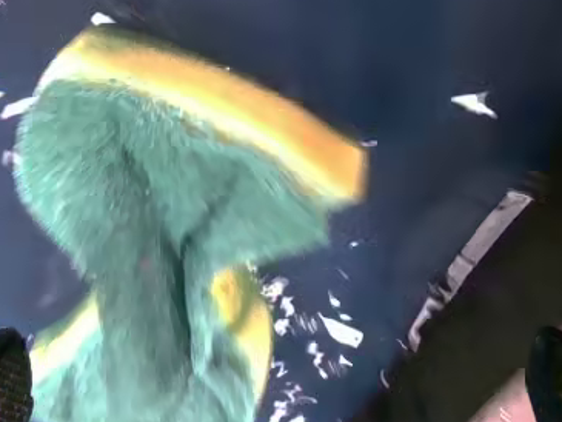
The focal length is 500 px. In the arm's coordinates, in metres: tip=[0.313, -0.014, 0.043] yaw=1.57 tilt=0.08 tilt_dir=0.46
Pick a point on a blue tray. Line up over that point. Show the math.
Blue tray: pixel (402, 39)
Spot straight below the gripper: (270, 206)
Error right in the image ≈ 0.031 m
Error up in the image ≈ 0.047 m
Image right, in the arm's axes = (cos(yaw), sin(yaw)) = (cos(1.57), sin(1.57)) = (0.001, 1.000)
Image up, in the arm's axes = (-sin(yaw), cos(yaw)) = (-1.000, 0.001)
Move = error right × image right + error up × image up = 0.031 × (0.001, 1.000) + 0.047 × (-1.000, 0.001) = (-0.047, 0.031) m
New position = tip + move = (0.313, -0.014) + (-0.047, 0.031) = (0.266, 0.017) m
Length of the move = √((-0.047)² + 0.031²) = 0.056 m
Lined up to begin with (within 0.02 m)? 0.056 ≥ 0.02, so no
